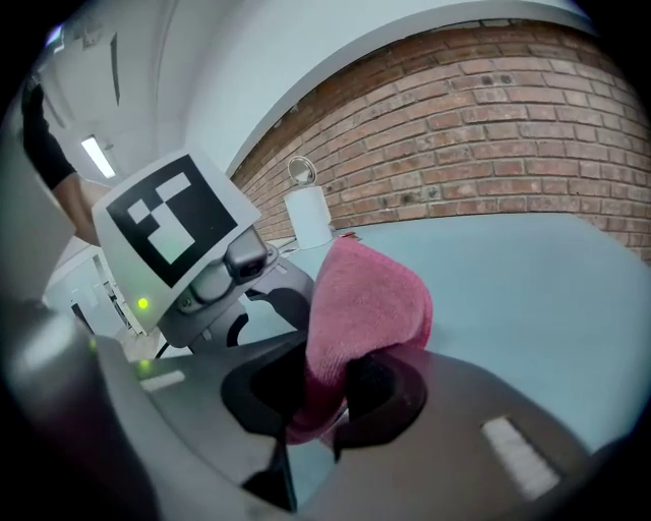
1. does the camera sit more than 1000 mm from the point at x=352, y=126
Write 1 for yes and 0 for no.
0
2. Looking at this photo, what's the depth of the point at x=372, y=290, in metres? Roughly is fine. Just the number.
0.09
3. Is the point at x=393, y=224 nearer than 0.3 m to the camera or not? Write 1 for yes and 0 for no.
0
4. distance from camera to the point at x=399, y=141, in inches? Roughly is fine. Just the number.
17
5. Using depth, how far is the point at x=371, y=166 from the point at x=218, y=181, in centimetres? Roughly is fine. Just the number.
60
